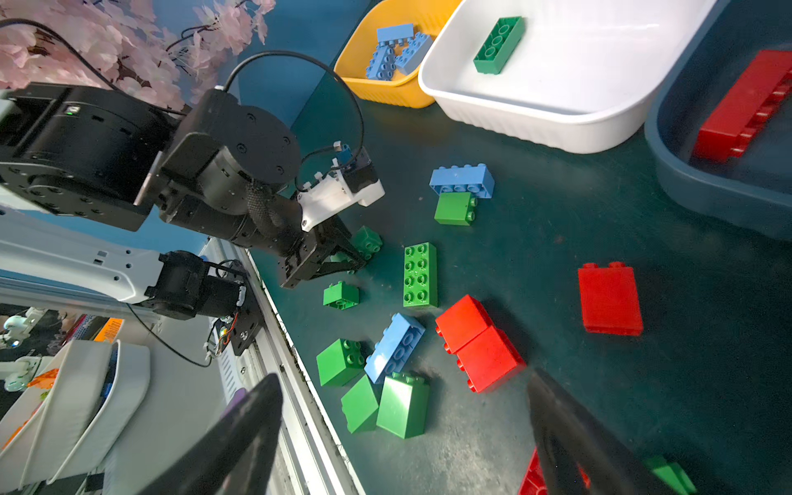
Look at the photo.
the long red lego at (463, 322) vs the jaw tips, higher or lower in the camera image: Higher
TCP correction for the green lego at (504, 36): Right 13.9 cm and up 13.1 cm
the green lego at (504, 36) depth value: 35.0 cm
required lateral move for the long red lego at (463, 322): Right
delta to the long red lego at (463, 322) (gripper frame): Right 5.9 cm, down 8.8 cm and forward 11.7 cm
